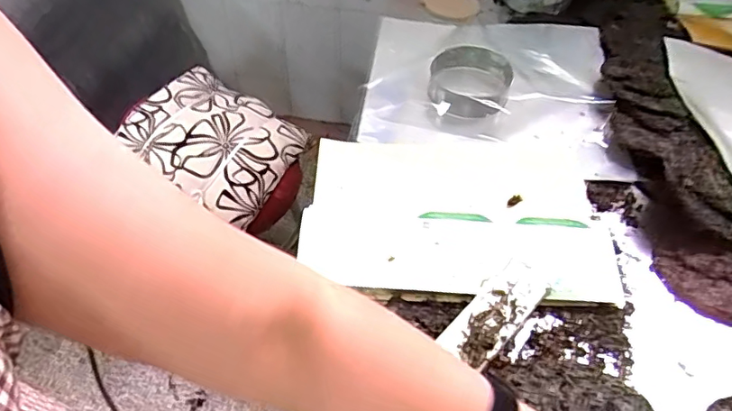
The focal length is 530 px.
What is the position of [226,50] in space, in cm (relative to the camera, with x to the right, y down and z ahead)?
(-45.1, -50.1, 172.0)

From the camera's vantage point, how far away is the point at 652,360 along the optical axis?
0.742 metres

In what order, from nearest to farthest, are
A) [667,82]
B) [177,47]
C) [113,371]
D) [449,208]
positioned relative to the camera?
[449,208] → [667,82] → [113,371] → [177,47]

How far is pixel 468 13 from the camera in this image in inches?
53.07

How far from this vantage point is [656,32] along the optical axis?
1.191 meters

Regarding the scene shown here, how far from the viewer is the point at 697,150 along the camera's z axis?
2.926 feet

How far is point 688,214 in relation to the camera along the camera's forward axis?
32.40 inches

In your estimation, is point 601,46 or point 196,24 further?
point 196,24

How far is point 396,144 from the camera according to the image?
3.291 ft

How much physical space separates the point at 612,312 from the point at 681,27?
0.815 m

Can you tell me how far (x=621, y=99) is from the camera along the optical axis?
101.1 centimetres

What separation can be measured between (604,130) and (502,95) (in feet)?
0.651

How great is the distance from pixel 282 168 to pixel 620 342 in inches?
28.47

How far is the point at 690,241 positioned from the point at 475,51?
54.3 centimetres

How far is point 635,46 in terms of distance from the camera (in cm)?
113.9

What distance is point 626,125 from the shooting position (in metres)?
0.989

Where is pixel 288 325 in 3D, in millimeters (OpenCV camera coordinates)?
(-44, 68, 302)

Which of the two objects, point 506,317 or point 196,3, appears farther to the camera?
point 196,3

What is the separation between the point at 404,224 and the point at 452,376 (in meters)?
0.519

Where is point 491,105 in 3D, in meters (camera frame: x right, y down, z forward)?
(0.243, -0.192, 1.026)

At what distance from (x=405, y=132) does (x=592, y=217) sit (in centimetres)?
37.4

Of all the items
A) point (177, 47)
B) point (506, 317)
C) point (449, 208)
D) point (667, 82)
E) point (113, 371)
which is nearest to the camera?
point (506, 317)

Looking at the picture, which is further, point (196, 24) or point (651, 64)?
point (196, 24)
